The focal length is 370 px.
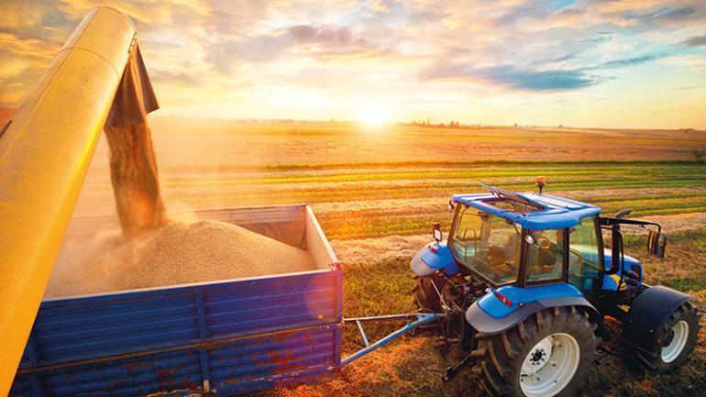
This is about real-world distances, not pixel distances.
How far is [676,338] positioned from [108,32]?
7.52 metres

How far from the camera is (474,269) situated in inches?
183

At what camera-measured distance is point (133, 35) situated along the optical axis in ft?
14.1

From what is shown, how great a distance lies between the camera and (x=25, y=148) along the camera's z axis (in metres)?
2.12

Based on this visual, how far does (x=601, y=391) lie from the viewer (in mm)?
4473

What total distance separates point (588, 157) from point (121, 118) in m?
42.8

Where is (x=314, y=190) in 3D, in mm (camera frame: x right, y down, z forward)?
(-1668, -353, 15930)

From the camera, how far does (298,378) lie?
12.5 ft

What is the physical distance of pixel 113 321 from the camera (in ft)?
10.7

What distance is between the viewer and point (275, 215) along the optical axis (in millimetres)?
6367

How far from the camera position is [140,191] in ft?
17.0

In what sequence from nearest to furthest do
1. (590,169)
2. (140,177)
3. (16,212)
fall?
(16,212)
(140,177)
(590,169)

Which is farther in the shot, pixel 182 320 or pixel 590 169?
pixel 590 169

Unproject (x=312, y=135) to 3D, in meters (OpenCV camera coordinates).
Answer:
(-6.88, -10.66, 62.72)

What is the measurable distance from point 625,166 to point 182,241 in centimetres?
3399

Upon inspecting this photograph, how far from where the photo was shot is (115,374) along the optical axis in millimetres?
3346

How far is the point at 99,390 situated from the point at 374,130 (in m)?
76.4

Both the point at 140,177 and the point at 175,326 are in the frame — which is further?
the point at 140,177

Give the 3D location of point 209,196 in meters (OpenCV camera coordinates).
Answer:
(-5.81, -0.07, 15.08)

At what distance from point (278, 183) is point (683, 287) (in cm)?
1465

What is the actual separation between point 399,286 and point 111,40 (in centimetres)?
567

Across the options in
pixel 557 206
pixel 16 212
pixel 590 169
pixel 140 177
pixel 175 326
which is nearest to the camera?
pixel 16 212

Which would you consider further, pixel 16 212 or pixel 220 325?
pixel 220 325
